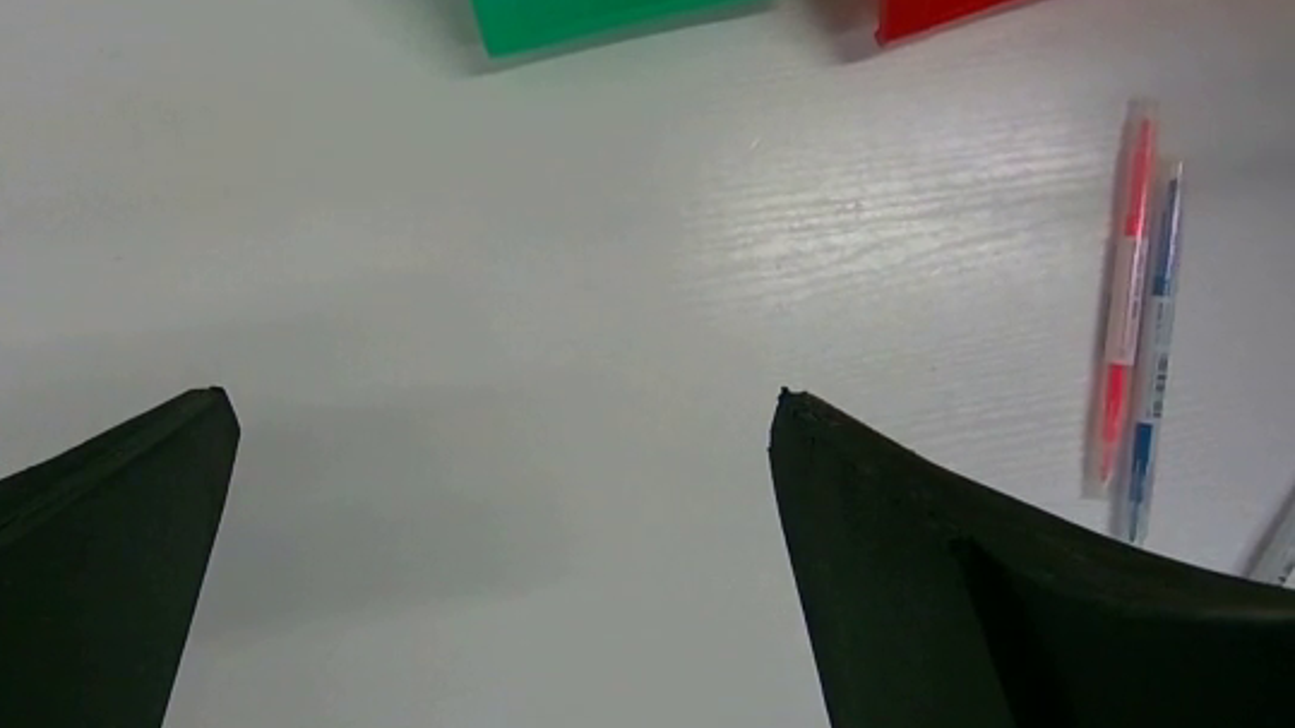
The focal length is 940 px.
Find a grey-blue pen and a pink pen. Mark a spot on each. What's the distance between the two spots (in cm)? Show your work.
Grey-blue pen: at (1154, 364), depth ≈ 35.7 cm
Pink pen: at (1132, 251), depth ≈ 35.7 cm
Gap across the image ≈ 4.4 cm
Depth gap = 35.7 − 35.7 = 0.0 cm
Total distance = √(gap across the image² + depth gap²) = √(4.4² + 0.0²) = 4.4 cm
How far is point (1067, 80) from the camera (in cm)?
35.9
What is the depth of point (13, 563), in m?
0.088
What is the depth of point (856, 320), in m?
0.364
